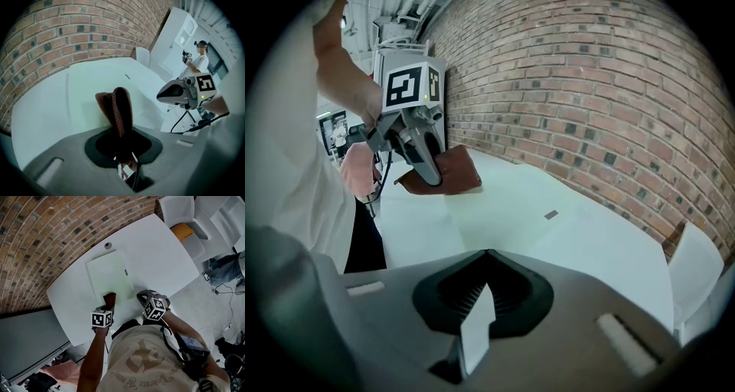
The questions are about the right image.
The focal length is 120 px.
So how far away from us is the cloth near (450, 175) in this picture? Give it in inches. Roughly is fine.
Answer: 8 in
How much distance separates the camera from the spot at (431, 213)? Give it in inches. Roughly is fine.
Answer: 10 in
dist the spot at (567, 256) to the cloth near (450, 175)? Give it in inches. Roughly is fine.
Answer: 11 in
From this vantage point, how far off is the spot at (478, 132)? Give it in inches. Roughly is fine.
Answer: 29 in
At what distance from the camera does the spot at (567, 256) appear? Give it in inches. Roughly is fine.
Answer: 7 in
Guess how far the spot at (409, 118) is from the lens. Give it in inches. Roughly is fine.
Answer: 5 in
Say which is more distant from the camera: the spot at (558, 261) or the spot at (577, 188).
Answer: the spot at (577, 188)
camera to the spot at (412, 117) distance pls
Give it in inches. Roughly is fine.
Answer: 5 in
